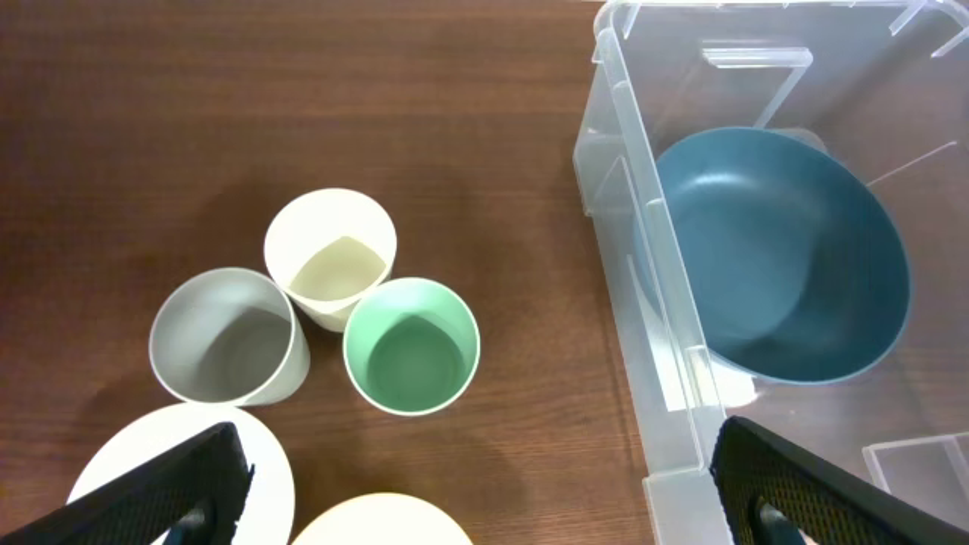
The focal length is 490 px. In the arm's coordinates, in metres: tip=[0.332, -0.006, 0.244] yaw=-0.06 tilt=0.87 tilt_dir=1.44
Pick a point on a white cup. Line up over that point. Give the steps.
White cup: pixel (330, 235)
Spot straight below the gripper: (451, 474)
Gap right in the image: about -0.089 m
Gap up in the image: about 0.153 m
Image right, in the arm's axes = (cos(yaw), sin(yaw)) = (cos(-0.06), sin(-0.06)) = (0.998, -0.060)
Image up, in the arm's axes = (-sin(yaw), cos(yaw)) = (0.060, 0.998)
Move = gap right * image right + gap up * image up = -0.089 * (0.998, -0.060) + 0.153 * (0.060, 0.998) = (-0.080, 0.158) m
New position = tip + move = (0.332, -0.006) + (-0.080, 0.158) = (0.252, 0.152) m
Distance to move = sqrt((-0.080)^2 + 0.158^2) = 0.177 m
Lined up before the move (within 0.02 m)? 0.177 >= 0.02, so no
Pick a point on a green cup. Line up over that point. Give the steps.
Green cup: pixel (412, 339)
Spot straight below the gripper: (451, 474)
Gap right in the image: about -0.031 m
Gap up in the image: about 0.090 m
Image right, in the arm's axes = (cos(yaw), sin(yaw)) = (cos(-0.06), sin(-0.06)) = (0.998, -0.060)
Image up, in the arm's axes = (-sin(yaw), cos(yaw)) = (0.060, 0.998)
Move = gap right * image right + gap up * image up = -0.031 * (0.998, -0.060) + 0.090 * (0.060, 0.998) = (-0.026, 0.092) m
New position = tip + move = (0.332, -0.006) + (-0.026, 0.092) = (0.306, 0.086) m
Distance to move = sqrt((-0.026)^2 + 0.092^2) = 0.096 m
Lined up before the move (within 0.02 m)? 0.096 >= 0.02, so no
